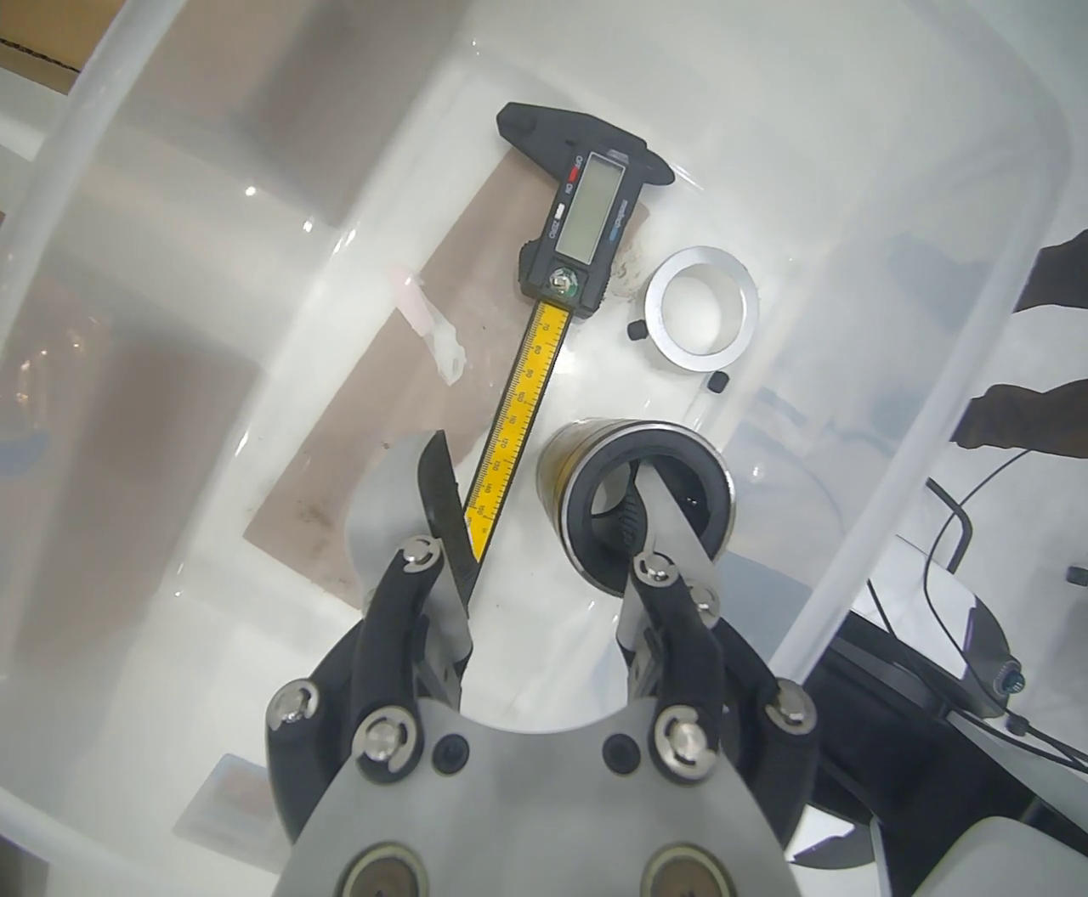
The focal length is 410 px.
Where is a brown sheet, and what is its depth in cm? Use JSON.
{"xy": [383, 375], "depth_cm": 16.9}
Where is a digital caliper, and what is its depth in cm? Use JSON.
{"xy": [586, 211], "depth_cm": 15.2}
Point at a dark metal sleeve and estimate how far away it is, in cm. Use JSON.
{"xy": [704, 500], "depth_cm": 11.6}
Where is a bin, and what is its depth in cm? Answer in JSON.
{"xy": [935, 340], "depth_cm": 10.1}
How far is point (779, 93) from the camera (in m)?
0.157
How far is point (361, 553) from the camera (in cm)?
8.6
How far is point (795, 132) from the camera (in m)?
0.157
